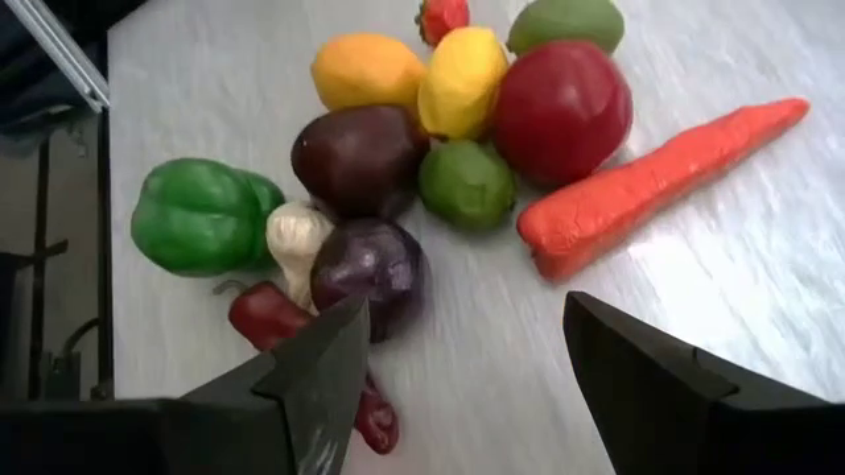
Q1. If a loop walks image rows from top to bottom, which of the strawberry near x=432, y=24 or the orange carrot does it hit last?
A. the orange carrot
B. the strawberry
A1. A

Q2. If the arm picks up the orange carrot and sets it down on the strawberry near x=432, y=24, is its sideways motion in the image leftward?
A. yes
B. no
A2. A

Q3. If the robot shifts sideways to the camera's right, does it go away from or toward the orange carrot?
A. toward
B. away from
A3. A

